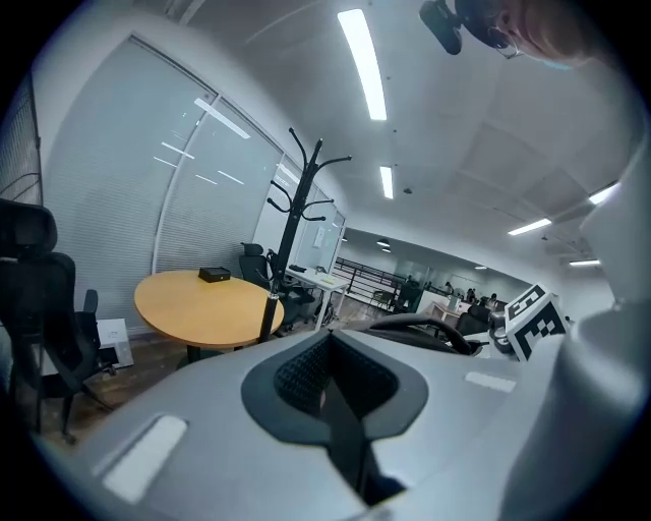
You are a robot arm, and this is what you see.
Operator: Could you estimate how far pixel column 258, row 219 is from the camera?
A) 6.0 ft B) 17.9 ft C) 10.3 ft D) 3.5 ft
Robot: A)
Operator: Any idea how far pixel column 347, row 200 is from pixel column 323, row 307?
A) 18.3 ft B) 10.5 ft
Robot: B)
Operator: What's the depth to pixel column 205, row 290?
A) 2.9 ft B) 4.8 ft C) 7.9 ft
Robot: A)
